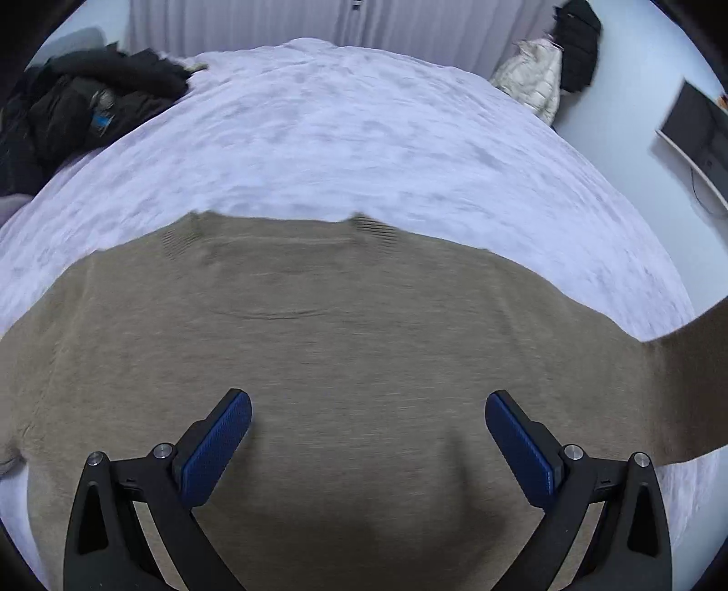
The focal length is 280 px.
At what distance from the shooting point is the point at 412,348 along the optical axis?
6.39 inches

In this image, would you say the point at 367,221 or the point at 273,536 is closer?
the point at 273,536

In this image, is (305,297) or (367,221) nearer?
(305,297)

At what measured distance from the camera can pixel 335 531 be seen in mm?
106

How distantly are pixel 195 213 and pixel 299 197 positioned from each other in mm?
90

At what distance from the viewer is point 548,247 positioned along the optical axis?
24.3cm

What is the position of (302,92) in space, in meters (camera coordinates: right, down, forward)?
(-0.110, -0.377, 0.369)

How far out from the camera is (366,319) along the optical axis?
169 mm

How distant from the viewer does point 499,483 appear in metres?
0.122

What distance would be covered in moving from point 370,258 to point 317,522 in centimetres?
16.6

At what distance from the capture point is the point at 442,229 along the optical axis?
0.227m

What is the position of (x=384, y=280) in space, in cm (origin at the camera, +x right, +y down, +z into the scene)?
(1.2, -2.0, 18.5)

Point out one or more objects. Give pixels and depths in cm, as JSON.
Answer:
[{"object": "lilac bed cover", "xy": [319, 137], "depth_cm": 28.2}, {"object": "beige knit sweater", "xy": [346, 346], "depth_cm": 15.8}]

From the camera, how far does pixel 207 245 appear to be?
17.6cm

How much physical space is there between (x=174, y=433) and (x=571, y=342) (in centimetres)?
27.3

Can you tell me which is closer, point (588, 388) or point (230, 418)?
point (230, 418)

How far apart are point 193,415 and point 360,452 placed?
91mm

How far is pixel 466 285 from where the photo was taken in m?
0.190
